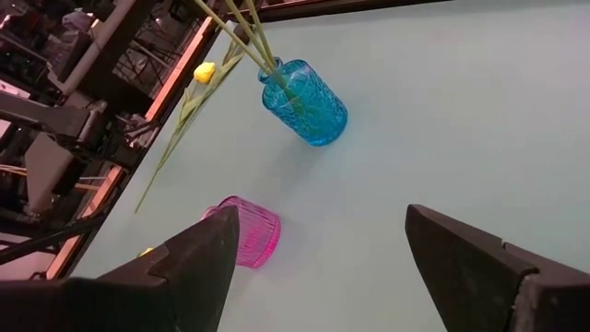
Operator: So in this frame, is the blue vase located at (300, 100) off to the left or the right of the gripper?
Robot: left
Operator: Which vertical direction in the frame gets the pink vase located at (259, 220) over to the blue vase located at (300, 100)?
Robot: up
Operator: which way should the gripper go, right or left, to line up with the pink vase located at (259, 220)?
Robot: left
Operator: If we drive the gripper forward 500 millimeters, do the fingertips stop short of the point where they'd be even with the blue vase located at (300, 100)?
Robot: no
